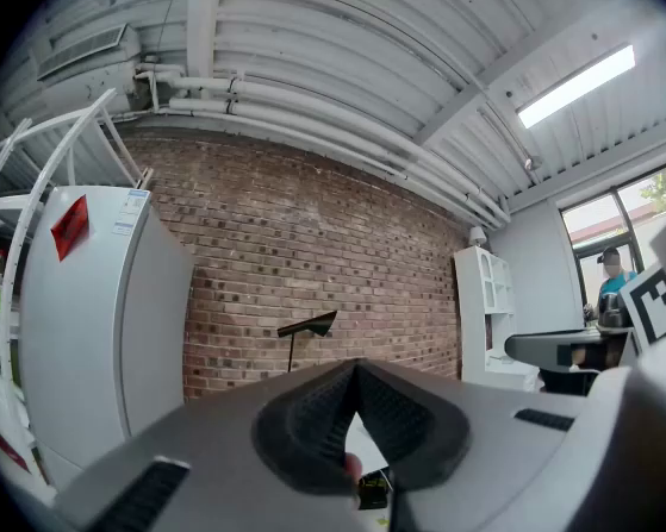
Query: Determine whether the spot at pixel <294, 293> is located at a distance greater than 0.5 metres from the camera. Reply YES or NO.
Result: YES
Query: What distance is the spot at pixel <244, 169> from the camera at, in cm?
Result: Close to 111.1 centimetres.
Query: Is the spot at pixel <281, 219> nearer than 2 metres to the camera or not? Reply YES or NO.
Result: YES
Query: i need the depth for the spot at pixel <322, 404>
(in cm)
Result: Around 7.2 centimetres.
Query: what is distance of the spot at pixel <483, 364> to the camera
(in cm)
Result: It's 113.2 centimetres away.
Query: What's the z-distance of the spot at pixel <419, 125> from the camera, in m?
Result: 1.307 metres or so.
